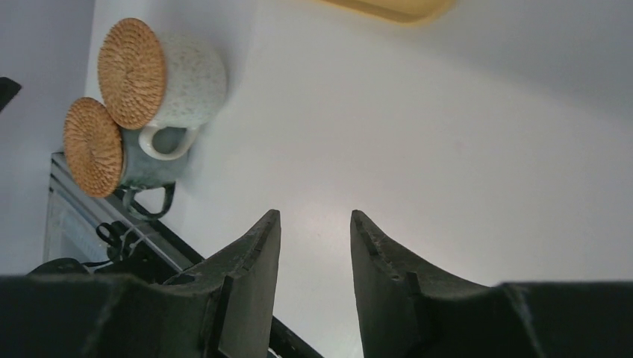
(1) If the gripper sweeps from the far right of the camera view to the far left, does it pass the speckled white mug before or after passing its current position?
Solution: after
(2) If the speckled white mug gets towed away from the middle of the image, which side goes last, right or left?
Solution: right
